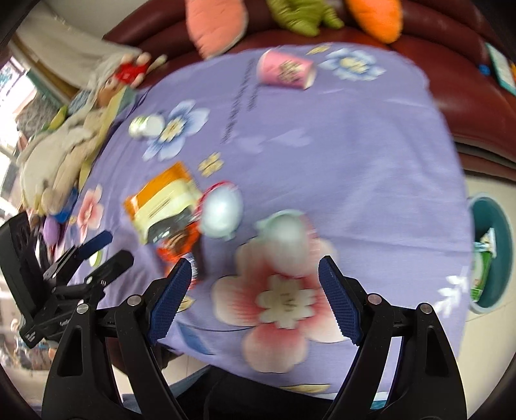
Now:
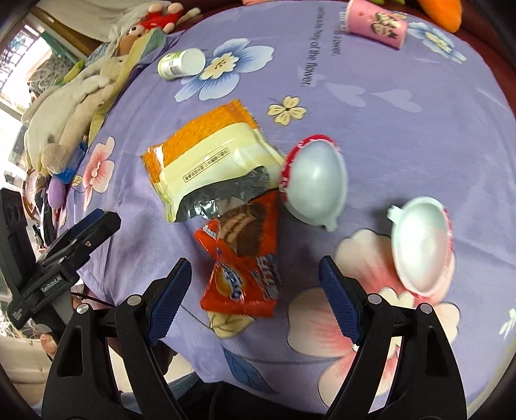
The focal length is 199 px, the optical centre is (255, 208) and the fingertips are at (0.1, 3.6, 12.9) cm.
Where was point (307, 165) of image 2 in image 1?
[210, 203]
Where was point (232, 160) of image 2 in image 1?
[173, 203]
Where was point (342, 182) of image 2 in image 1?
[234, 209]
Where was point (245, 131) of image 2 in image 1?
[181, 185]
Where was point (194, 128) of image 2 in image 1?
[154, 183]
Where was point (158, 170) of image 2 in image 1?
[134, 212]
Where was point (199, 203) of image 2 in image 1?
[161, 231]
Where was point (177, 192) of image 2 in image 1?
[145, 225]
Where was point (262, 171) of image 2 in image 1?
[188, 209]
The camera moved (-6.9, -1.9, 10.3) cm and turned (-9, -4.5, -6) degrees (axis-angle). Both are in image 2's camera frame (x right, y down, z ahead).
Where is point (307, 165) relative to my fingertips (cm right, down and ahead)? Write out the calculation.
Same point in image 1: (210, 203)
Lens distortion: small
Without the rotation = (210, 203) rotated by (9, 4.5, 6) degrees = (228, 168)
Parallax in x = 228 − 307 = -79 px
Pixels from centre = 228 − 255 = -27 px
Depth = (focal length × move right − pixels from centre × move ahead) / parallax = (199 × (-6.9) − (-27) × 10.3) / (-79) = (-1373.1 − (-278.1)) / (-79) = -1095 / (-79) = 13.9 cm
Right of the camera ≈ 3.8 cm
Down from the camera ≈ -3.1 cm
Offset = (right, down, depth) − fingertips = (3.8, -3.1, 13.9) − (0.1, 3.6, 12.9) = (3.7, -6.7, 1.0) cm
Would closing now pinch that exact spot? no
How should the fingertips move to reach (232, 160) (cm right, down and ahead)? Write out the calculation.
Same point in image 1: (173, 203)
Lens distortion: too large to triangulate
Estimated depth ≈ 15.2 cm
Right of the camera = (x − centre x) × depth / focal length = (232 − 255) × 15.2 / 199 = -1.8 cm
Down from the camera = (y − centre y) × depth / focal length = (160 − 208) × 15.2 / 199 = -3.7 cm
Offset = (right, down, depth) − fingertips = (-1.8, -3.7, 15.2) − (0.1, 3.6, 12.9) = (-1.9, -7.3, 2.3) cm
Would closing now pinch that exact spot? no
